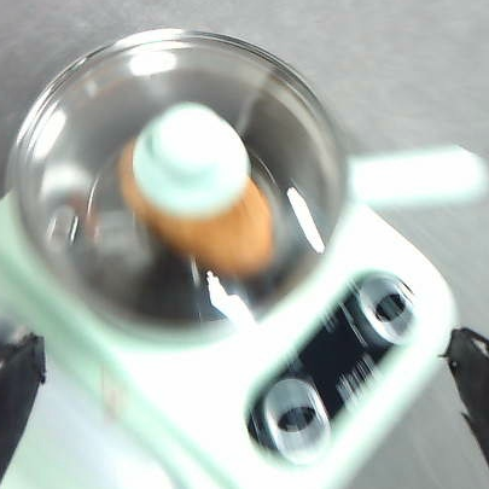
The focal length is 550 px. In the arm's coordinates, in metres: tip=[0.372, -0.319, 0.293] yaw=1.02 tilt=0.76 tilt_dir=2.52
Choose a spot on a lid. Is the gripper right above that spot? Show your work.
Lid: pixel (197, 159)
Spot straight below the gripper: (230, 410)
Error right in the picture ~ -0.017 m
Error up in the picture ~ 0.087 m
Picture right, in the arm's axes = (cos(yaw), sin(yaw)) = (cos(1.02), sin(1.02)) = (0.523, 0.852)
Picture up, in the arm's axes = (-sin(yaw), cos(yaw)) = (-0.852, 0.523)
Move = error right * picture right + error up * picture up = -0.017 * (0.523, 0.852) + 0.087 * (-0.852, 0.523) = (-0.083, 0.031) m
New position = tip + move = (0.372, -0.319) + (-0.083, 0.031) = (0.289, -0.288) m
Length of the move = sqrt((-0.083)**2 + 0.031**2) = 0.089 m
Lined up (within 0.02 m)? 0.089 >= 0.02, so no
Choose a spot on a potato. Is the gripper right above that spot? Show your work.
Potato: pixel (221, 230)
Spot straight below the gripper: (230, 410)
Error right in the picture ~ -0.006 m
Error up in the picture ~ 0.075 m
Picture right, in the arm's axes = (cos(yaw), sin(yaw)) = (cos(1.02), sin(1.02)) = (0.523, 0.852)
Picture up, in the arm's axes = (-sin(yaw), cos(yaw)) = (-0.852, 0.523)
Move = error right * picture right + error up * picture up = -0.006 * (0.523, 0.852) + 0.075 * (-0.852, 0.523) = (-0.067, 0.034) m
New position = tip + move = (0.372, -0.319) + (-0.067, 0.034) = (0.305, -0.285) m
Length of the move = sqrt((-0.067)**2 + 0.034**2) = 0.075 m
Lined up (within 0.02 m)? 0.075 >= 0.02, so no
